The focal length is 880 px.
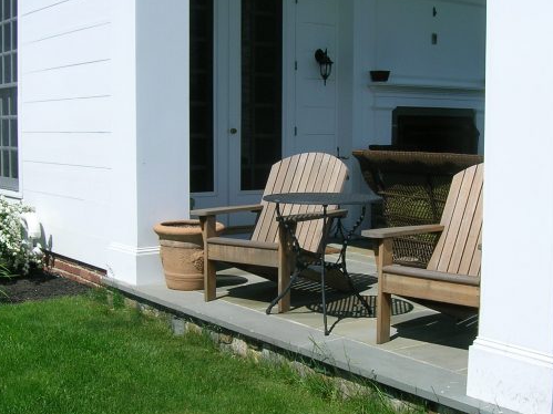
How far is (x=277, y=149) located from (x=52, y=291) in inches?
100

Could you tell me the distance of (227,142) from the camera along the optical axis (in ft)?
25.5

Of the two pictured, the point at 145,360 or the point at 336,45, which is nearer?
the point at 145,360

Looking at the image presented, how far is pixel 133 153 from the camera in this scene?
5.75 m

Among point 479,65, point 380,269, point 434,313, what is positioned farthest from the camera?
point 479,65

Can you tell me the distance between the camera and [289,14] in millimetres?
8067

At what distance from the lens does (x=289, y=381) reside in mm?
4265

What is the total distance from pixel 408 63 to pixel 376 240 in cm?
480

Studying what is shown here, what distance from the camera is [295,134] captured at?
26.7 feet

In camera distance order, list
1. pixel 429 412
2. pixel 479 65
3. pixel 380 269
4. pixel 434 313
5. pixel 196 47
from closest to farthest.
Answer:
pixel 429 412, pixel 380 269, pixel 434 313, pixel 196 47, pixel 479 65

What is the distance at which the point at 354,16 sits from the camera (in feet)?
27.1

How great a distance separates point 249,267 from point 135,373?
3.68ft

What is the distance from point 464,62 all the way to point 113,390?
6.24 meters

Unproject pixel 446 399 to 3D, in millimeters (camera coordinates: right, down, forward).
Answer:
(672, 762, 3489)

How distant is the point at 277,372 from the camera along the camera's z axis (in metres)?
4.38

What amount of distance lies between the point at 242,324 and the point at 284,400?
799 millimetres

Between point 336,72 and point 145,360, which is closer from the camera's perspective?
point 145,360

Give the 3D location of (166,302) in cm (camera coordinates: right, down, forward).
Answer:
(-66, 58, 532)

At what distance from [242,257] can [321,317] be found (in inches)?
22.7

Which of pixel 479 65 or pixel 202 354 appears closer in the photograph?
pixel 202 354

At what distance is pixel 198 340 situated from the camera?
499cm

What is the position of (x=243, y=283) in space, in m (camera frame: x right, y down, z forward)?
(-0.23, 0.53, 6.03)

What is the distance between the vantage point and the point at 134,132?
5728 millimetres
